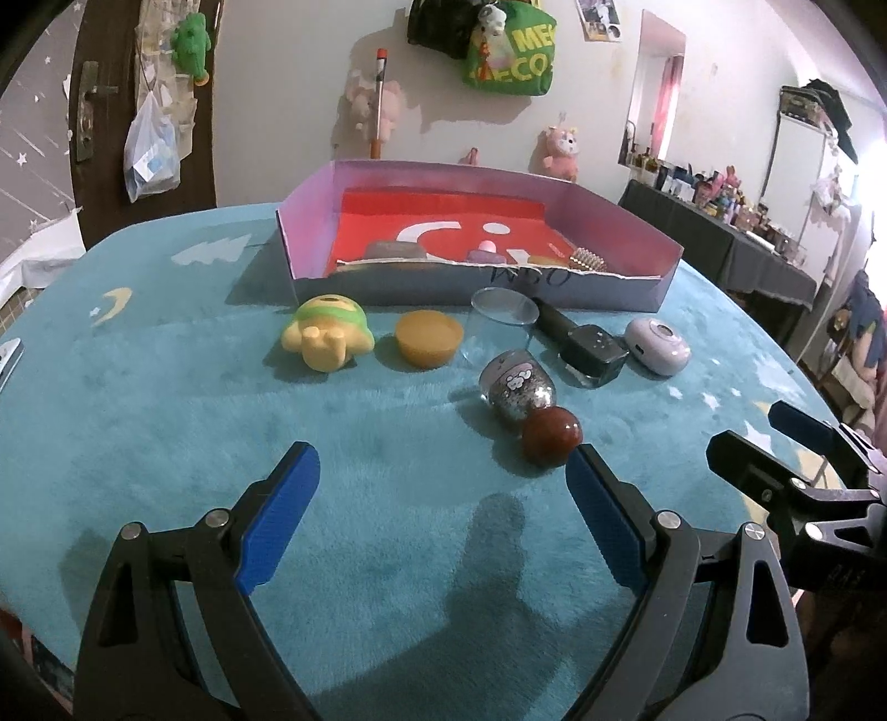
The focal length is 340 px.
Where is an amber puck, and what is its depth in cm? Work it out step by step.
Position in the image: (429, 336)
Opposite edges: (397, 323), (454, 352)
Span in the image = √((454 - 397)² + (352 - 323)²) = 64 px
Physical span ≈ 3.6 cm
Distance = focal length · physical span / span in the image = 340 · 3.6 / 64 = 19.1 cm
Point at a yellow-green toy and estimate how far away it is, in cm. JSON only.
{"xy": [327, 329], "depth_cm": 15.6}
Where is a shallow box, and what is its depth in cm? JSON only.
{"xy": [352, 203], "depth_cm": 36.1}
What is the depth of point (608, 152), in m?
1.216
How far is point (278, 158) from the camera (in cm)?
107.4
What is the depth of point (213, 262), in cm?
26.3
